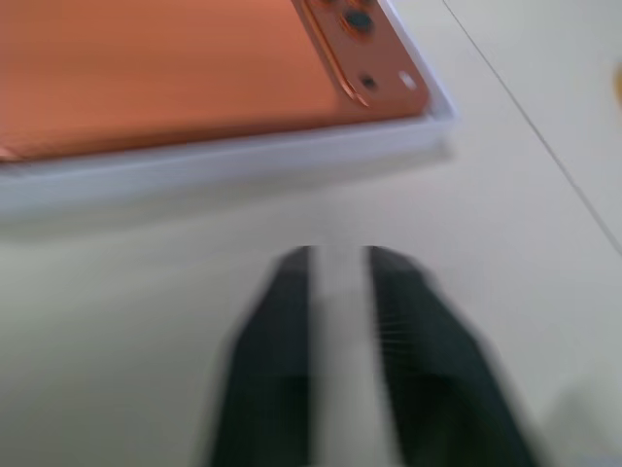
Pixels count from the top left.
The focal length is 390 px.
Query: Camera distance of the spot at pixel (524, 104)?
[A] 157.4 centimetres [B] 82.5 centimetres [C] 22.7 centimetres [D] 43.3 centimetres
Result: C
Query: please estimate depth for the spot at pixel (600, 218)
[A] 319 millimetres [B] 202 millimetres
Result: B
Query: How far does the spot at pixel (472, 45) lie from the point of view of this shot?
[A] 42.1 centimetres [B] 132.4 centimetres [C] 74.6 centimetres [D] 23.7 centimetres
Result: D
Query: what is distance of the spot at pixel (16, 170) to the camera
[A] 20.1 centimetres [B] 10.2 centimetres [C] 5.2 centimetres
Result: B
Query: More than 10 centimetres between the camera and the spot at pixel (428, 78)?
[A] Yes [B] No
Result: A
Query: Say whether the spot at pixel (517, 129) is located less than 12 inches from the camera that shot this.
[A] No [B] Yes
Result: B
